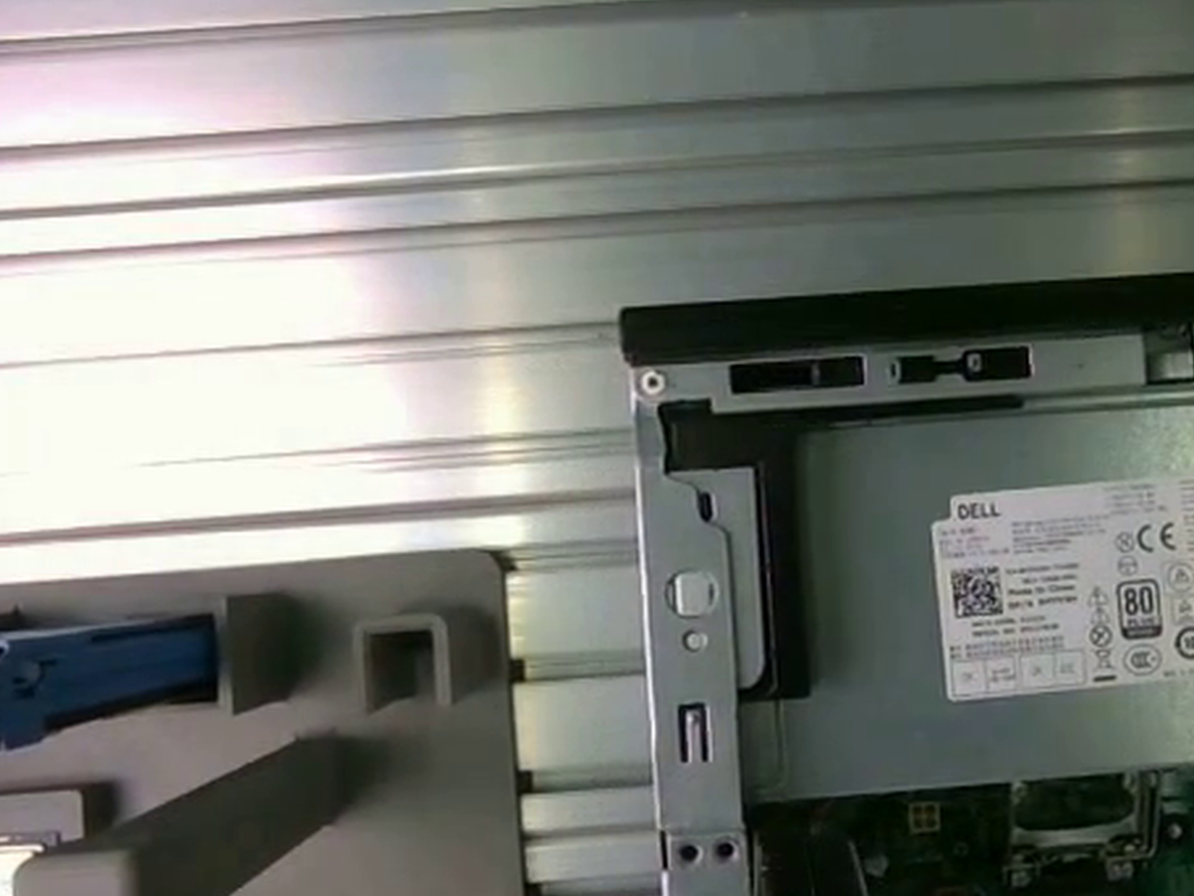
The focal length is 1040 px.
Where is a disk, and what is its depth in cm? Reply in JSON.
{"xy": [24, 695], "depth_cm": 23.9}
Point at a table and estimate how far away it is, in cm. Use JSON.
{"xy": [689, 48], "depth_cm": 38.1}
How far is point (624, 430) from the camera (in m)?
0.375
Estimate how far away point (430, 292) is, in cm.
37.5
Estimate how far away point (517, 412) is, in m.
0.374
